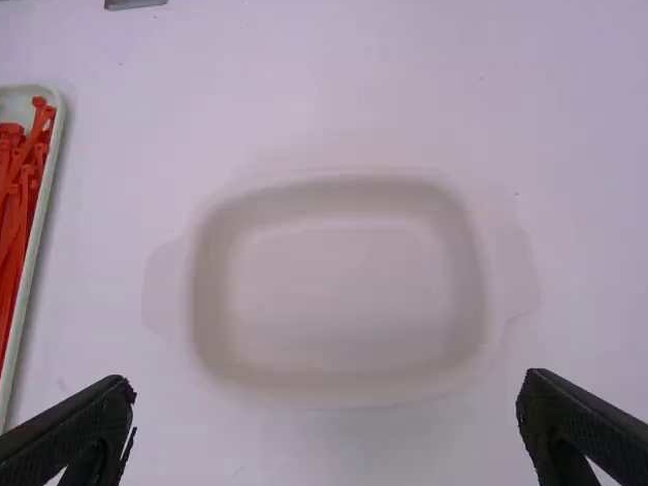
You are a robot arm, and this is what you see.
- the white dish at column 338, row 290 z distance from camera: 27.7 cm
- pixel column 411, row 326 depth (from camera): 26.4 cm
- depth at pixel column 585, row 257: 27.3 cm
- pixel column 397, row 297 → the white dish at column 338, row 290 length: 4.0 cm
- point-to-point distance pixel column 53, row 336–pixel column 411, row 326: 25.4 cm
- depth to pixel column 315, row 326: 27.0 cm
- pixel column 279, row 444 depth: 25.2 cm
